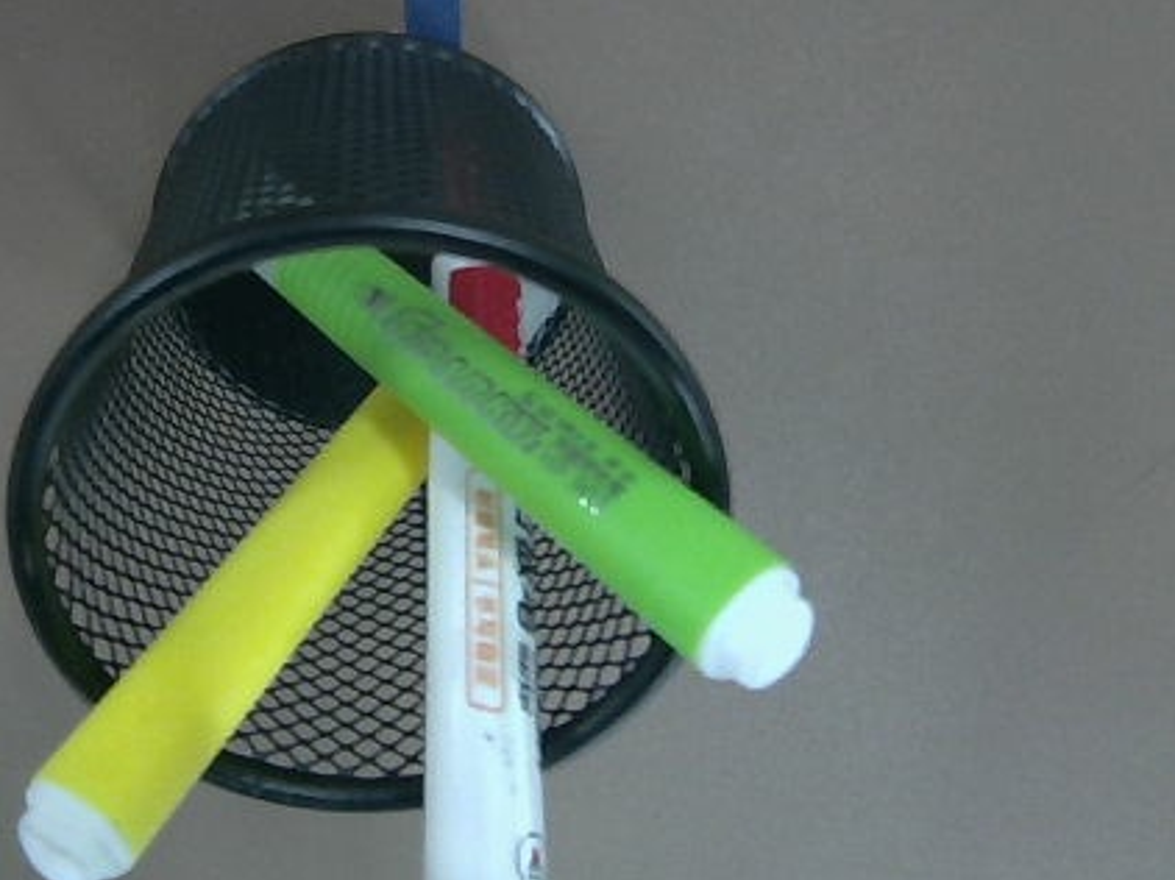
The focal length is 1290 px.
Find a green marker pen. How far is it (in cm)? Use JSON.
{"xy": [716, 591], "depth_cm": 13.3}
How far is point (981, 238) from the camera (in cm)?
24.8
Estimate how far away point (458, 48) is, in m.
0.23
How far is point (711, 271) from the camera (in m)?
0.25
